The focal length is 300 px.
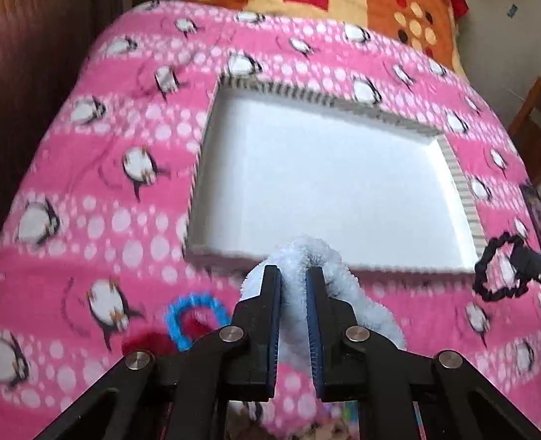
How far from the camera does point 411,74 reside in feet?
1.540

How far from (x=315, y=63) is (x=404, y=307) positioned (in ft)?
1.191

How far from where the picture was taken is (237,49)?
0.401 m

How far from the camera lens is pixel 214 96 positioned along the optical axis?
30.1 centimetres

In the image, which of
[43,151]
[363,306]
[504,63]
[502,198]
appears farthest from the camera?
[504,63]

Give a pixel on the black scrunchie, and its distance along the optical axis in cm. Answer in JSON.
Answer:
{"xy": [499, 272], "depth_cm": 33.0}

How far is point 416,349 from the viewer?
253 mm

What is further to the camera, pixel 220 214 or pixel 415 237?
pixel 415 237

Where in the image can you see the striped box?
(216,119)

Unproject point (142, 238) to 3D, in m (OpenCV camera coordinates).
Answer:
(-0.111, 0.017, 0.248)

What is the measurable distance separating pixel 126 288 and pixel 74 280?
0.049 m

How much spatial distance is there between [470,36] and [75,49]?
1.052 metres

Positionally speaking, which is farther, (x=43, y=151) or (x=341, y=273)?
(x=43, y=151)

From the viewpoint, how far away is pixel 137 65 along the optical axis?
1.091 ft

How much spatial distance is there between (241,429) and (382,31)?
640 millimetres

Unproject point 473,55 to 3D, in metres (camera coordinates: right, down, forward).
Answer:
(0.649, -0.525, 0.713)

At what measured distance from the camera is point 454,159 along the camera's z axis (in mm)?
360

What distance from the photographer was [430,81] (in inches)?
18.81

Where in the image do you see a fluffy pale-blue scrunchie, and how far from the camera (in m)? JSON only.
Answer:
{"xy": [344, 281], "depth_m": 0.124}

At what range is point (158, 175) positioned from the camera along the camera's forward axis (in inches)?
11.05
